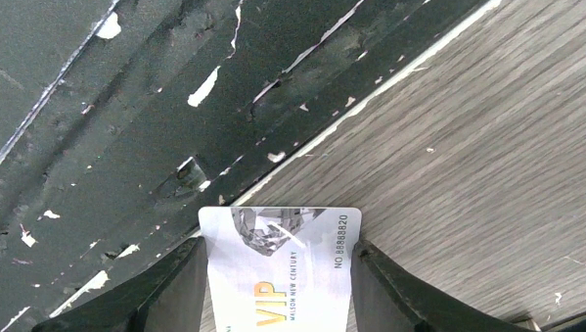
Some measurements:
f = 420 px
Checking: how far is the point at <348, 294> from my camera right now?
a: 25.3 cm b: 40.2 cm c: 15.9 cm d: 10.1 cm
c
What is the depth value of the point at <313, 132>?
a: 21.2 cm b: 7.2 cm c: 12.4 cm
c
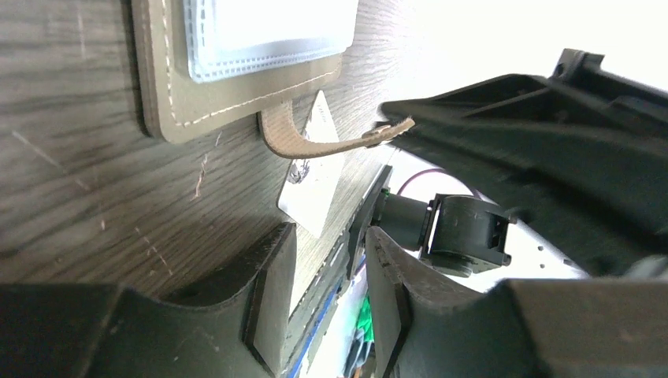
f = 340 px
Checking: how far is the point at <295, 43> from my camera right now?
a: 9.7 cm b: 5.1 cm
a
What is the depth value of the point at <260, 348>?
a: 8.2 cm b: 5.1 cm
a
